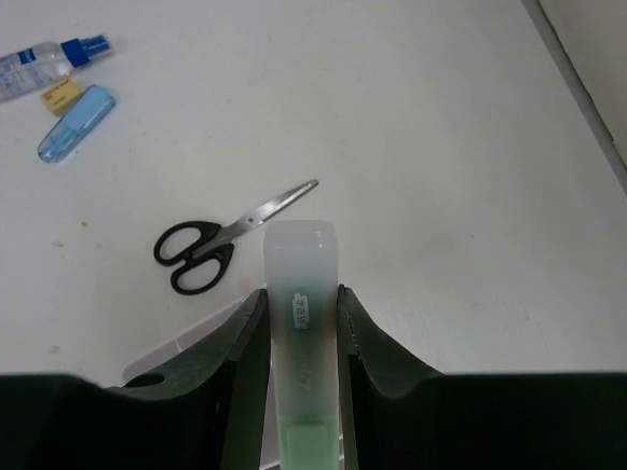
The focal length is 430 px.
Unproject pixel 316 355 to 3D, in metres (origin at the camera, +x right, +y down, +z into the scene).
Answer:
(0.001, 0.040, 0.142)

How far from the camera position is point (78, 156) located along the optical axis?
15.45 inches

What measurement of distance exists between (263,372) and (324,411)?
49 mm

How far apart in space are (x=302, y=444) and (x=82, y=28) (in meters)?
0.45

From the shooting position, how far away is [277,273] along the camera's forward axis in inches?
5.33

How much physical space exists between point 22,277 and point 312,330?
334 millimetres

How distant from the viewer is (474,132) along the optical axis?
0.41 meters

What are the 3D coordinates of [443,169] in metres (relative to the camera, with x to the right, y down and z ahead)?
(0.122, -0.062, 0.402)

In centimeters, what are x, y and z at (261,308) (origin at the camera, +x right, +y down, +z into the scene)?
(-1.5, 2.1, 12.3)

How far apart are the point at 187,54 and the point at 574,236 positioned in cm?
41.0

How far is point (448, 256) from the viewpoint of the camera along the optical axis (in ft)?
1.25

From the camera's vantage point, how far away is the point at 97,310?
14.14 inches

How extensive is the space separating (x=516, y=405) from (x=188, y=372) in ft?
0.20

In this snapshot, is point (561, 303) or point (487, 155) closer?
point (561, 303)

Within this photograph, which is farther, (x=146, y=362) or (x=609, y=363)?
(x=609, y=363)

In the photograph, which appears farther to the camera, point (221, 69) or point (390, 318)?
point (221, 69)

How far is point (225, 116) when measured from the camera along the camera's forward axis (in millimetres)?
408

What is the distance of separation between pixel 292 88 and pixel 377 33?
0.353 ft

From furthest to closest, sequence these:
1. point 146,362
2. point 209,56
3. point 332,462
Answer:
point 209,56 > point 146,362 > point 332,462

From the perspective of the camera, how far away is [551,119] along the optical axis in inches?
16.54

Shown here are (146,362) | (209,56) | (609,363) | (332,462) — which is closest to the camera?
(332,462)

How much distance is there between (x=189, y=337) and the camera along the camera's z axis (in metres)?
0.35

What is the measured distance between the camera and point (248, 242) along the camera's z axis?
37.8 cm
